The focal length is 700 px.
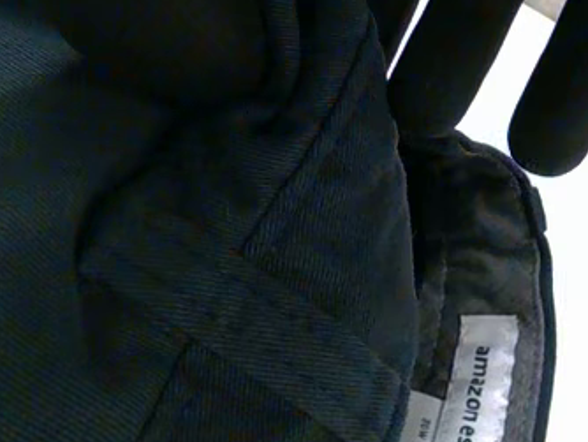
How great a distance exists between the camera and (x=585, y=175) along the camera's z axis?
0.373 m

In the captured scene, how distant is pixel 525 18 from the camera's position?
1.918 feet

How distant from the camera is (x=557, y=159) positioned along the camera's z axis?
12.5cm

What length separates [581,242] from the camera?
0.314 metres
